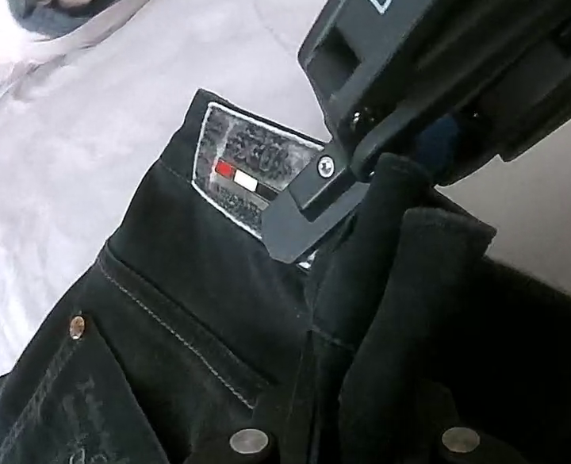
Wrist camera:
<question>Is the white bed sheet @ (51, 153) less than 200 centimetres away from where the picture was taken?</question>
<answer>Yes</answer>
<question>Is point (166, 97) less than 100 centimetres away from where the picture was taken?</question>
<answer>Yes</answer>
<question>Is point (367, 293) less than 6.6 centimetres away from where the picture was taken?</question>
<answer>No</answer>
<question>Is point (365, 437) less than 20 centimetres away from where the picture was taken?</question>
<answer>Yes</answer>
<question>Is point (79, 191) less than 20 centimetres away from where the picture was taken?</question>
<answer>No</answer>
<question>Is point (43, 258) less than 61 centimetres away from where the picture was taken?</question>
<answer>Yes</answer>
